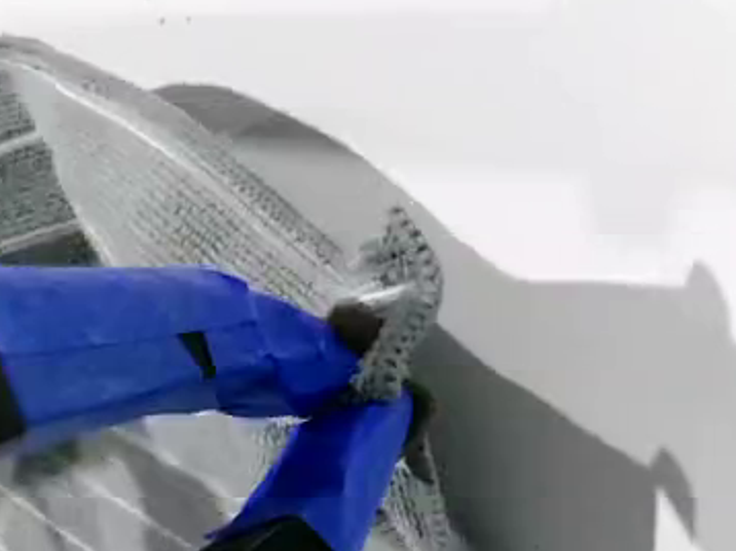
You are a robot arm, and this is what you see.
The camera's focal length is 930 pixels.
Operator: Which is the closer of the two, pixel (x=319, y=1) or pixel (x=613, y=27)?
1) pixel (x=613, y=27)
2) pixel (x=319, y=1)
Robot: 1
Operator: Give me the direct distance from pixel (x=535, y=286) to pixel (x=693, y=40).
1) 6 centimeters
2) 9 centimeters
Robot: 1
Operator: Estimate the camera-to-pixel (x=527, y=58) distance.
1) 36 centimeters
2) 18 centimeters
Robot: 2
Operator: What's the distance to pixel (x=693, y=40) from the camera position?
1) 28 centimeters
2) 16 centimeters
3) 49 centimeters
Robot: 2
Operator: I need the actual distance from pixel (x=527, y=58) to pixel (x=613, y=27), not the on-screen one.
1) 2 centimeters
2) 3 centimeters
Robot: 1
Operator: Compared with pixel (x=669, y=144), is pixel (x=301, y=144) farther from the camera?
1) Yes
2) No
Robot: 1
